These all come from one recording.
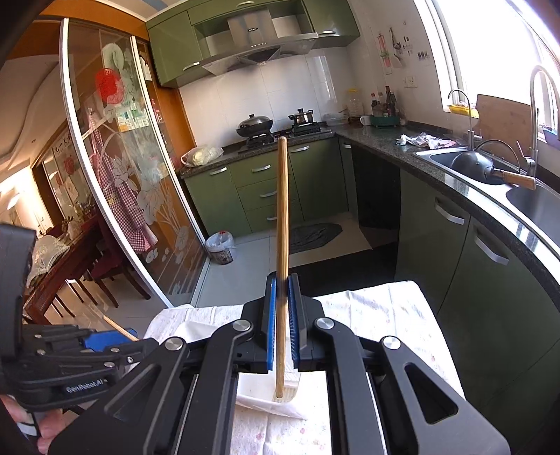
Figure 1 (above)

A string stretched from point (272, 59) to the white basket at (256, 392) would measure 2.23 m.
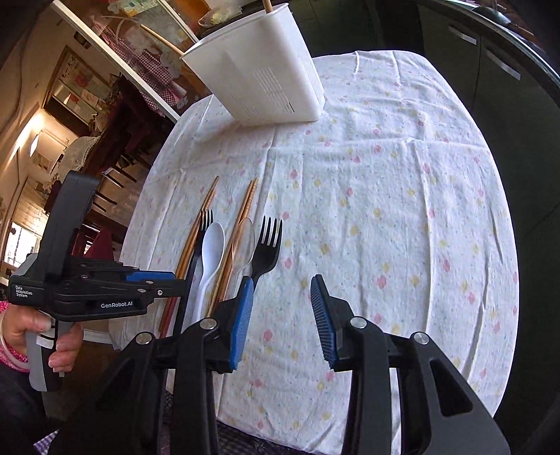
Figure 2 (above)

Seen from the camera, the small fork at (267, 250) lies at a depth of 0.21 m.
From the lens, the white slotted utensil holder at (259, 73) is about 0.20 m away.
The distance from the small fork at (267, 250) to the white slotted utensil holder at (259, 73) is 0.20 m.
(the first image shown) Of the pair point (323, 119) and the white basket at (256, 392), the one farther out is point (323, 119).
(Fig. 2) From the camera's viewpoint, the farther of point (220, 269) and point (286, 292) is point (220, 269).
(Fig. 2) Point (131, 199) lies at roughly 2.07 m from the camera.
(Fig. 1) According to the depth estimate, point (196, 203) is 1.76 m from the camera.
